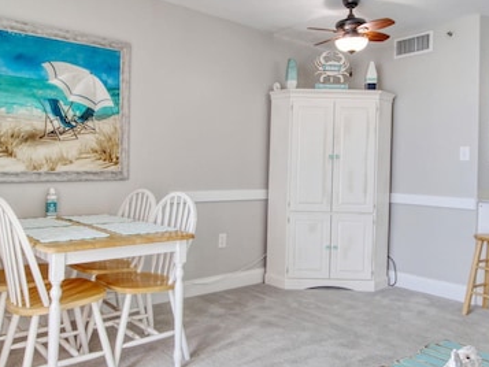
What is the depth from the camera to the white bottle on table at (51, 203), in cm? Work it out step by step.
Edge pixels: (51, 187), (51, 216)
Real span across the line of sight: about 19.4 cm
Span in pixels = 216 - 187 = 29 px
Focal length: about 460 px
Depth = focal length * real span / span in pixels = 460 * 19.4 / 29 = 307.7 cm
